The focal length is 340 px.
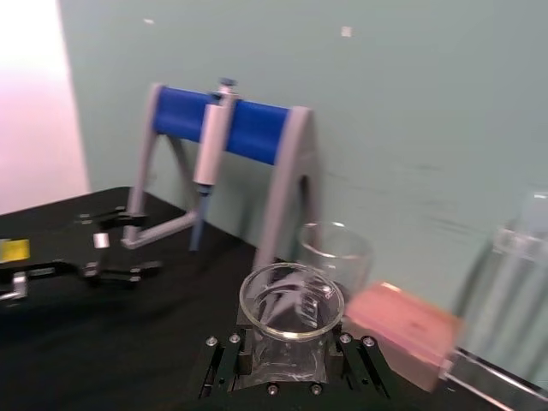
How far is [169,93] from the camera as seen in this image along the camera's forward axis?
51.4 cm

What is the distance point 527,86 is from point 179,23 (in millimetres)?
532

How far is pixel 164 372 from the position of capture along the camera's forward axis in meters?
0.365

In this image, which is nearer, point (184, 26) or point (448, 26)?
point (448, 26)

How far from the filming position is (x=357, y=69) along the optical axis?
16.42 inches

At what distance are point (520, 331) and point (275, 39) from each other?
481mm

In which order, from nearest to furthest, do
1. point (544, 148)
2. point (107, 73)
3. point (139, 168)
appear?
point (544, 148)
point (139, 168)
point (107, 73)

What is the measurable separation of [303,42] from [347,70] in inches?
3.03

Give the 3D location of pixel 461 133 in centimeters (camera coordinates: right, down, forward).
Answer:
(20.6, -7.9, 36.4)

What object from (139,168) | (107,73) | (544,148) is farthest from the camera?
(107,73)

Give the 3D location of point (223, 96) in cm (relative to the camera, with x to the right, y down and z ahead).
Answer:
(-6.0, -13.5, 41.6)

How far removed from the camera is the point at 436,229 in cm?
41.0

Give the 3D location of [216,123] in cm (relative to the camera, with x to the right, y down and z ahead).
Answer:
(-7.0, -10.4, 42.5)

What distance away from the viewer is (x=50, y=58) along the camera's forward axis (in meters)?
0.858

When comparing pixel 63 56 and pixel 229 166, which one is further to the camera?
pixel 63 56

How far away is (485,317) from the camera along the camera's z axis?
15.64 inches

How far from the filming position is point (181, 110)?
0.498m

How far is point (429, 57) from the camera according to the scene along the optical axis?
1.190 feet

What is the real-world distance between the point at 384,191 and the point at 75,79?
87.6 cm

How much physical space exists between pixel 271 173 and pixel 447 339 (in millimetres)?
340

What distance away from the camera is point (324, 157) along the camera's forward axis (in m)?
0.484

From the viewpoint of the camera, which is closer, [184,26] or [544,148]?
[544,148]

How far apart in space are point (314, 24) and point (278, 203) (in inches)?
9.48
